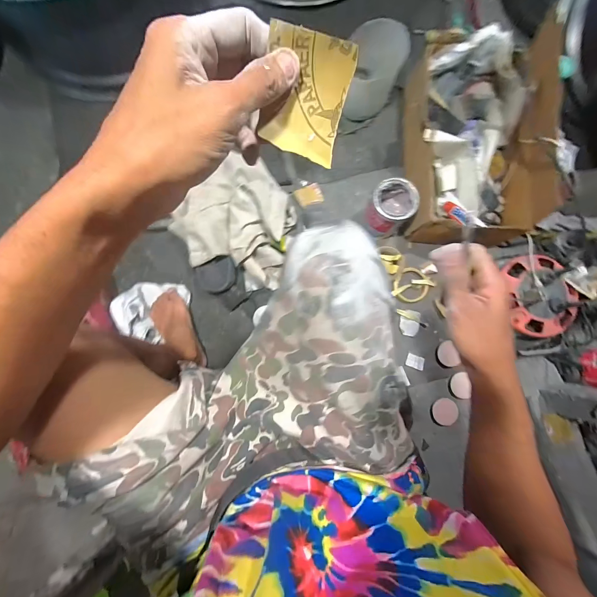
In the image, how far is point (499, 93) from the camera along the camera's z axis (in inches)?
28.05

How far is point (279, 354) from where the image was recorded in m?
0.363

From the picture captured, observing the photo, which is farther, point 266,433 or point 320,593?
point 266,433

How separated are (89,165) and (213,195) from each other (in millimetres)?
592

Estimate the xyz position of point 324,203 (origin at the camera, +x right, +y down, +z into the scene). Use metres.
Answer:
(0.074, -0.268, 0.797)

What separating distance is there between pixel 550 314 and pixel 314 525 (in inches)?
30.01

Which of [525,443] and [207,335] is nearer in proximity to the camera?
[525,443]

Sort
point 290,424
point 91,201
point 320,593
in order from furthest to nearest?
point 290,424
point 320,593
point 91,201

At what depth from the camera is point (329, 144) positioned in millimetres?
203

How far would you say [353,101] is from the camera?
30.92 inches

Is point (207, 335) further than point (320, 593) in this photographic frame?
Yes

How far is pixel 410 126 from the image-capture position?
0.730 metres

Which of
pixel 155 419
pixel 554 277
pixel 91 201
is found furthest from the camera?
pixel 554 277

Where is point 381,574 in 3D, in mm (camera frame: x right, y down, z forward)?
(71, 239, 244)

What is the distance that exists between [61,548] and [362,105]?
130.7 cm

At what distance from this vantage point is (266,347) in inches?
14.83

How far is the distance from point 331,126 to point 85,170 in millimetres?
151

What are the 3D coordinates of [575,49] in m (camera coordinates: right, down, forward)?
(0.708, -0.636, 0.718)

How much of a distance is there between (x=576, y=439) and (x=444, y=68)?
94.5cm

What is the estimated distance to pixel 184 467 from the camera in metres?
0.335

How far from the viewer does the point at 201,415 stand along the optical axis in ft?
1.239

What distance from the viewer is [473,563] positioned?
0.823ft

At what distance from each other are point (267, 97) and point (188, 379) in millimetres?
351
